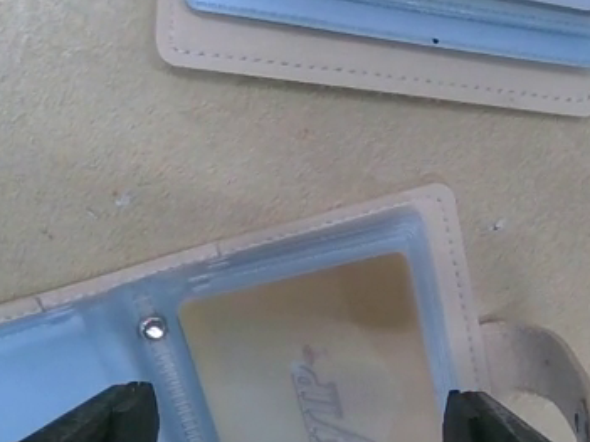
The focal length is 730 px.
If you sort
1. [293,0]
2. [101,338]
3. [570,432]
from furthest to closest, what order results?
[570,432] > [101,338] > [293,0]

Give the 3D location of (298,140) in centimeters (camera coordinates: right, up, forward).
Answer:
(0.1, 1.8, 17.2)

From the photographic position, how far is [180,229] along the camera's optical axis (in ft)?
0.575

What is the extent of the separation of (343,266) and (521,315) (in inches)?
2.25

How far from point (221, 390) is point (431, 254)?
2.40 inches

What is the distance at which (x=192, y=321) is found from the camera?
0.560ft

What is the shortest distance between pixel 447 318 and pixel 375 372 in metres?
0.026

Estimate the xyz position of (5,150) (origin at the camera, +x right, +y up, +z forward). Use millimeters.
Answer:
(-64, 15, 166)

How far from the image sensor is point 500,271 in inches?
7.33

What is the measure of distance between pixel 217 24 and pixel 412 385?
3.77 inches

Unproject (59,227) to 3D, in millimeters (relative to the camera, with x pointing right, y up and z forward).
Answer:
(-55, -2, 172)

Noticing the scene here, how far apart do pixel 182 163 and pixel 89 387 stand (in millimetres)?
60

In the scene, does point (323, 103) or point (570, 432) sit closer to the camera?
point (323, 103)

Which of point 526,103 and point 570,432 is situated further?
point 570,432

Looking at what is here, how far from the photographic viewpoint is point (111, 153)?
168 mm

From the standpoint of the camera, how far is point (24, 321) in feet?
0.566

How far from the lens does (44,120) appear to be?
0.165m

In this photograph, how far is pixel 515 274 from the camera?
7.36 inches

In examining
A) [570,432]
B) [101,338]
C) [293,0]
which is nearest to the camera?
[293,0]

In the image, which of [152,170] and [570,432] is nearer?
[152,170]

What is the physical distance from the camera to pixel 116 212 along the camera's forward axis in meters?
0.172

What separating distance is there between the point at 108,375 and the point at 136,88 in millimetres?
70

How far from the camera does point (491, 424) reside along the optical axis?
112 mm
